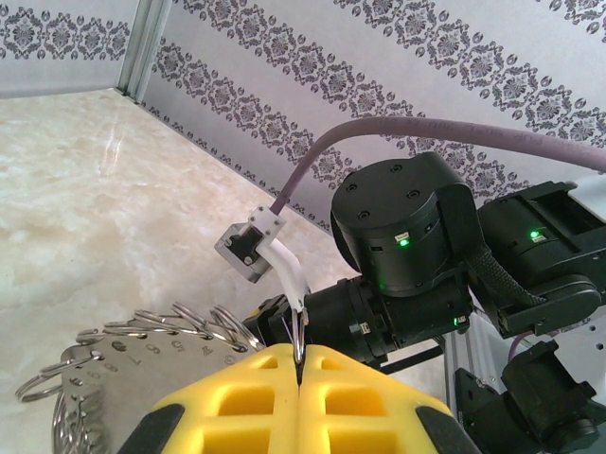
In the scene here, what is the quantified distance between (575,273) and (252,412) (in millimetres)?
190

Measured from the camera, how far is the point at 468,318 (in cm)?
22.3

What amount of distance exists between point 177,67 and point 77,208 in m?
0.42

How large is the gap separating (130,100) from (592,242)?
69.8cm

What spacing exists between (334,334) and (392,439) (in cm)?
17.5

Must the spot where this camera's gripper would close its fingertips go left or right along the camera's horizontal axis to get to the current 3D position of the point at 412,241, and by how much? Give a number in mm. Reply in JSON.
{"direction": "right", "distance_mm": 56}

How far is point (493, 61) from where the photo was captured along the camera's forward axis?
21.75 inches

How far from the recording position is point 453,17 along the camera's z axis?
547 mm

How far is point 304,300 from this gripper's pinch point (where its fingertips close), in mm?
152

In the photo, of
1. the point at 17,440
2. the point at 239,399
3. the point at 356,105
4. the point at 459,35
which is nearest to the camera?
the point at 239,399

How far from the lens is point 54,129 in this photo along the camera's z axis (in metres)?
0.50

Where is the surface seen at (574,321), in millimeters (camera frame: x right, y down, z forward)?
(147, 48, 195)

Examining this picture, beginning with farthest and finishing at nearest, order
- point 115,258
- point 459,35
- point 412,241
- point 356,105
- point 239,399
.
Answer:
point 356,105 > point 459,35 > point 115,258 > point 412,241 > point 239,399

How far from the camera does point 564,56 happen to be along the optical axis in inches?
20.67

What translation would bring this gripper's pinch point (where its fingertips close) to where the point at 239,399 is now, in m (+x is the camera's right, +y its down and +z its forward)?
(-0.012, -0.001, -0.021)

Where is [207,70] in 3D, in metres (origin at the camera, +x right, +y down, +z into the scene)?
(-0.167, -0.300, 0.695)

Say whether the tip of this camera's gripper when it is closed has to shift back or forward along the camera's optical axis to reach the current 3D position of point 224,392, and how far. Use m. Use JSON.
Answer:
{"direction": "back", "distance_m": 0.023}

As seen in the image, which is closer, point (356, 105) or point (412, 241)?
point (412, 241)

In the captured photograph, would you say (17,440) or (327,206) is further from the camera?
(327,206)

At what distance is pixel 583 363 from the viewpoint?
1.129 feet

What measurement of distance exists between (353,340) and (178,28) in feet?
2.22

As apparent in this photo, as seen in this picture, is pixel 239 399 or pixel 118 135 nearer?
pixel 239 399

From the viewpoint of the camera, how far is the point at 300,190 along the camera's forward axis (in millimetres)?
730

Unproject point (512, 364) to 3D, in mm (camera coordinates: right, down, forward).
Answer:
(234, 146, 400)

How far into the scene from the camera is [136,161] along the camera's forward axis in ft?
1.76

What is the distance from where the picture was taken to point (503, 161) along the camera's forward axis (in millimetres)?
600

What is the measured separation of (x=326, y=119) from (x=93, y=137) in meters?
0.37
